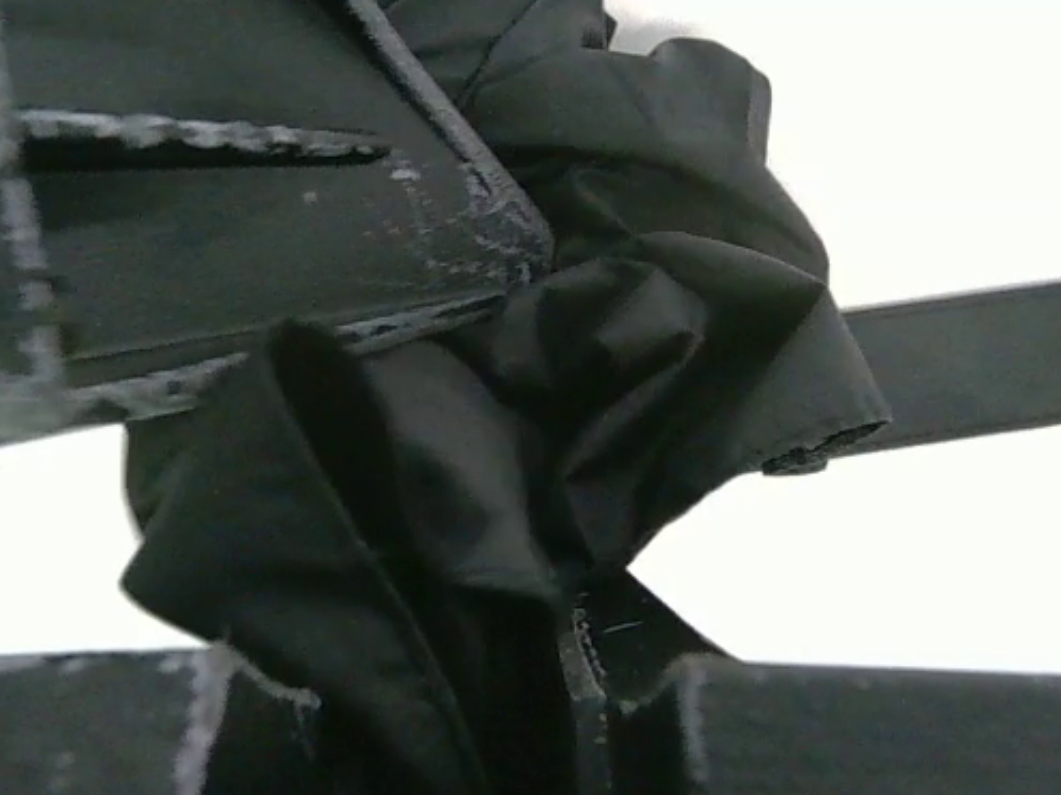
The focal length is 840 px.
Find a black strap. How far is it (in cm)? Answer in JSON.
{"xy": [1021, 358], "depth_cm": 18.6}
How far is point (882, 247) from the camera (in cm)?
18.0
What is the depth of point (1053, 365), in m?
0.19
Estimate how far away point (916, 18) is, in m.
0.17
